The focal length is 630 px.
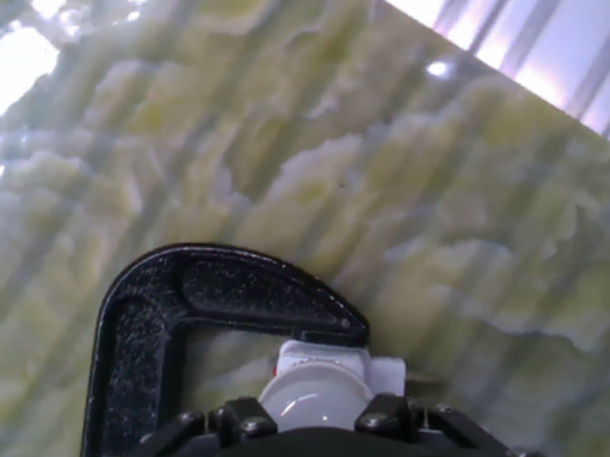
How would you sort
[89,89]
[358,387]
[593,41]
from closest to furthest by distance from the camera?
[358,387] < [593,41] < [89,89]

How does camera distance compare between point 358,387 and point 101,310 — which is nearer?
point 358,387

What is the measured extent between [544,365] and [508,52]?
0.160 metres

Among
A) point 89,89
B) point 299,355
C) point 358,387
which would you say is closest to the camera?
point 358,387

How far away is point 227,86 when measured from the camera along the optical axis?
0.331 metres

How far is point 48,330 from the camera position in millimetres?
341

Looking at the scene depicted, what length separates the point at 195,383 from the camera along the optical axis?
0.334 m

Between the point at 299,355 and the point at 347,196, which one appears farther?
the point at 347,196

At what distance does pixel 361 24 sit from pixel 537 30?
8.9 cm

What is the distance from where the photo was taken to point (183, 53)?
333 mm

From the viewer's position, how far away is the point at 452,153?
1.052ft

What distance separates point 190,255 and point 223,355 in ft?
0.186

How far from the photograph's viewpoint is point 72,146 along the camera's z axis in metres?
0.339

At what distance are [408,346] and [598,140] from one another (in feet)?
0.463

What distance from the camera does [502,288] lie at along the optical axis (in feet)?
1.047

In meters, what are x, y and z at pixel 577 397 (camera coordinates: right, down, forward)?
(0.138, 0.085, 0.317)

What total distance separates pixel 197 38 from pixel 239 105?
0.041 m

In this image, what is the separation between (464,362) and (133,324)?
0.556ft

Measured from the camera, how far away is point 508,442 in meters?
0.320

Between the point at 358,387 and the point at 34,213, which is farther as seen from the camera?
the point at 34,213

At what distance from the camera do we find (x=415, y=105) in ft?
1.057

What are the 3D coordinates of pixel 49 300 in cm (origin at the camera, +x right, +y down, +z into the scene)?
(-13.5, 3.8, 34.1)

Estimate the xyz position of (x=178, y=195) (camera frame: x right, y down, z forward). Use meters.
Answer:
(-0.066, -0.017, 0.334)
